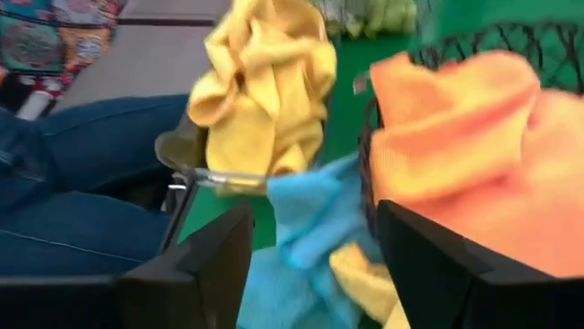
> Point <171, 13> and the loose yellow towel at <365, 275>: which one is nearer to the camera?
The loose yellow towel at <365, 275>
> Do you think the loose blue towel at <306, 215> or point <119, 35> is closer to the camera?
The loose blue towel at <306, 215>
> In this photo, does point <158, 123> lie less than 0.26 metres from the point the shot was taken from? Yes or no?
No
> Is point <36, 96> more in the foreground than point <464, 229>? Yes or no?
No
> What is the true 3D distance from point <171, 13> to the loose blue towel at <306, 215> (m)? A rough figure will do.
2.31 metres
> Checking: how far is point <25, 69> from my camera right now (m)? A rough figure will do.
1.73 metres
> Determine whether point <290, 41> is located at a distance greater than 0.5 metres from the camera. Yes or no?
No
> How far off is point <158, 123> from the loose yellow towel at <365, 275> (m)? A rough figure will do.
0.56 metres
